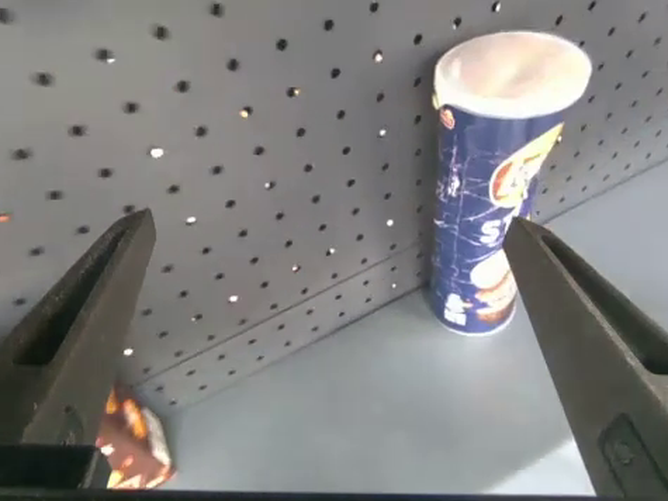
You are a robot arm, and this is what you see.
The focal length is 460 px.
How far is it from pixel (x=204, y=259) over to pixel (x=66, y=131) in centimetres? 10.1 centimeters
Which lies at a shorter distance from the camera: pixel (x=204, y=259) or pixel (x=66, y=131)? pixel (x=66, y=131)
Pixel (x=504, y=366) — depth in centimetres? 34.9 centimeters
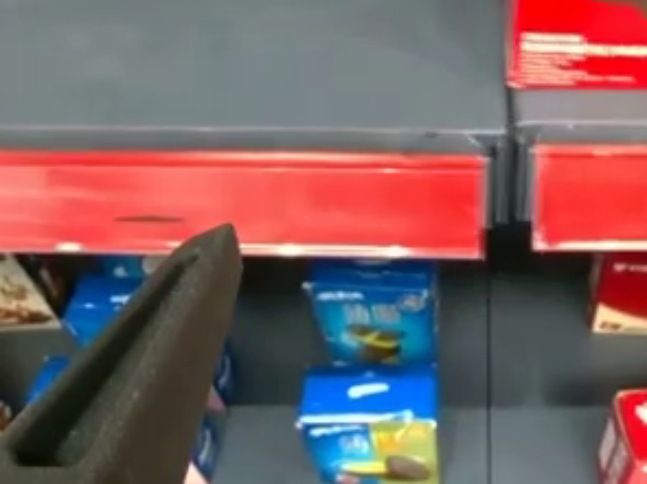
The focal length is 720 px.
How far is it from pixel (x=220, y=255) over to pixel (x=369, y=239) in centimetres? 17.2 centimeters
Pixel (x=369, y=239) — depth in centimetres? 28.5 centimeters
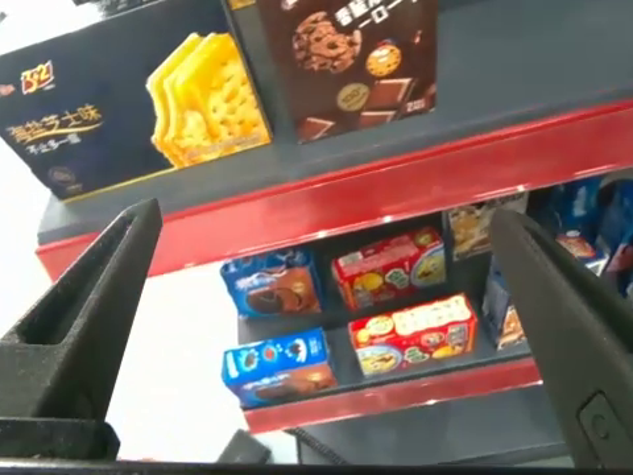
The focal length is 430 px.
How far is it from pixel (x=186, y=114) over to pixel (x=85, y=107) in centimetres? 5.3 centimeters
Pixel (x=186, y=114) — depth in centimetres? 23.8 centimeters
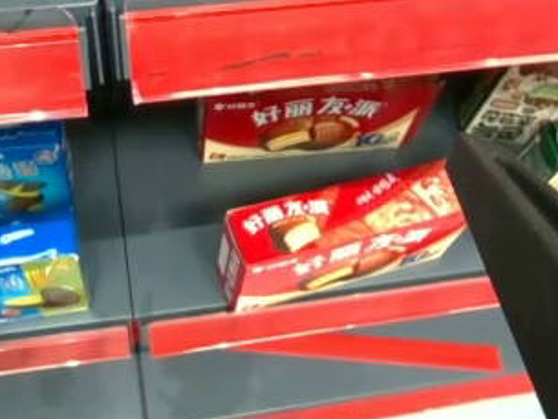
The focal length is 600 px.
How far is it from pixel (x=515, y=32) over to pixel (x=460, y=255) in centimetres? 38.7 centimeters
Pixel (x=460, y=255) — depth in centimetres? 65.2 centimeters
